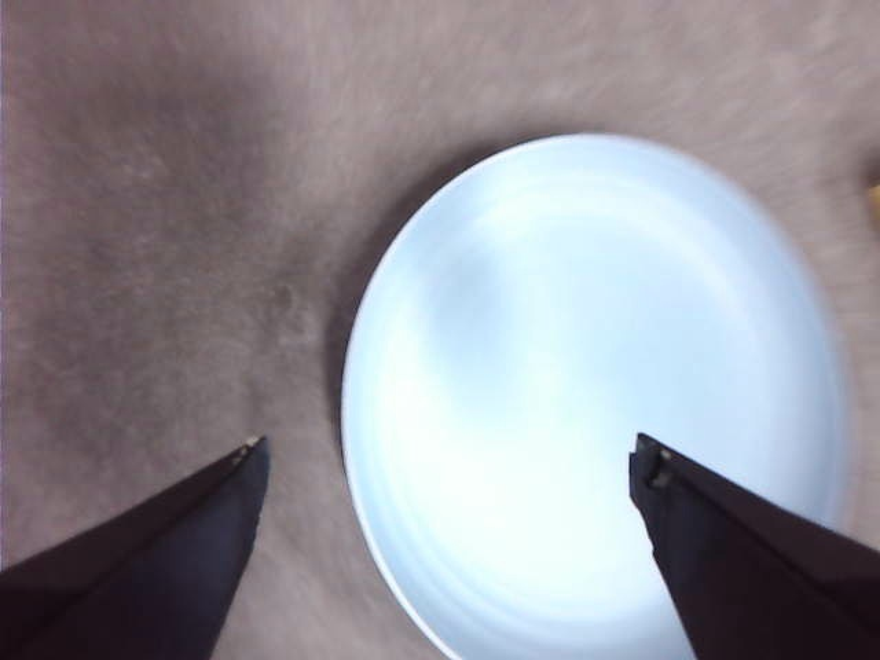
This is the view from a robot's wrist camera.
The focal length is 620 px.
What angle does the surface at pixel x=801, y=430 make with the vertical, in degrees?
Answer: 56
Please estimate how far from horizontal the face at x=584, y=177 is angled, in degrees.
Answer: 41
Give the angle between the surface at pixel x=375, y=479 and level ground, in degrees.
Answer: 46
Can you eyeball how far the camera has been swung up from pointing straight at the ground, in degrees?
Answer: 18
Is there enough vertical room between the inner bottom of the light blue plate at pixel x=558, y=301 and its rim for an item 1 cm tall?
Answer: Yes.
